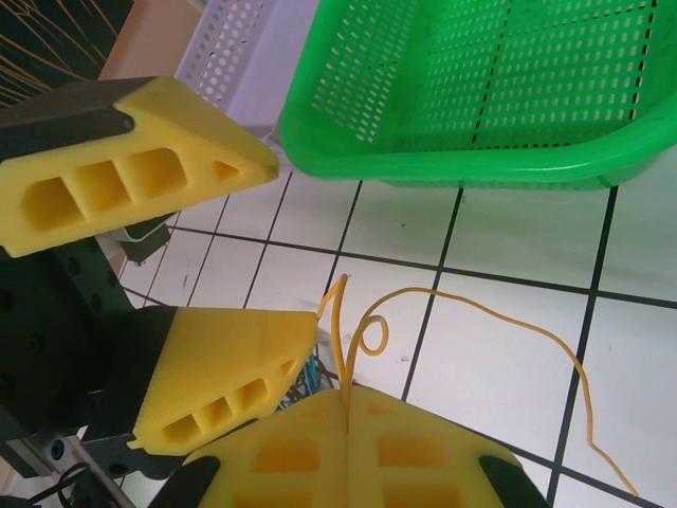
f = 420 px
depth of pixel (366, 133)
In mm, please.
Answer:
The camera is 362 millimeters from pixel (366, 133).
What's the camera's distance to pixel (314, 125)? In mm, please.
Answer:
I'd estimate 321 millimeters.
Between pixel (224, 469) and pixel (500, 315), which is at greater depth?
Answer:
Pixel (500, 315) is farther.
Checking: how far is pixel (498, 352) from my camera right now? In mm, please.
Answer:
264 millimeters or so.
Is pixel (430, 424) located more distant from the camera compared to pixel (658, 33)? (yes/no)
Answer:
no
